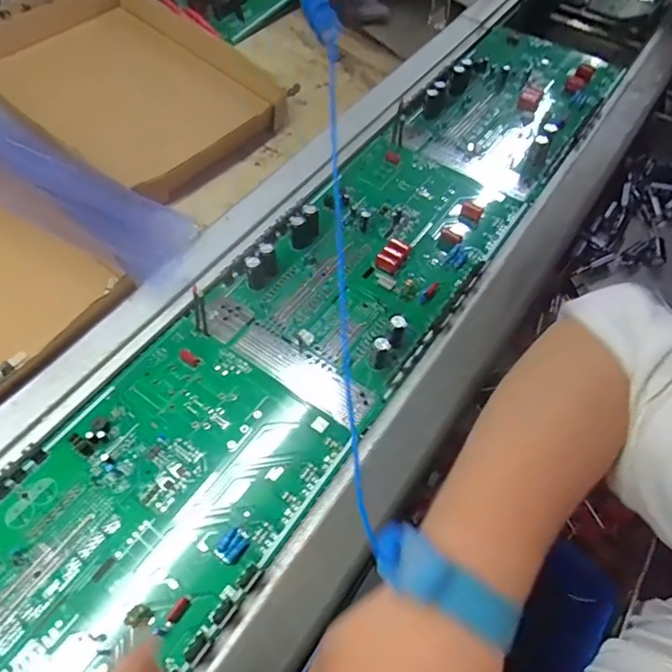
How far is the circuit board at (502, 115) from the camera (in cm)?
58.8
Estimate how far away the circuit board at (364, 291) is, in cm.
45.9
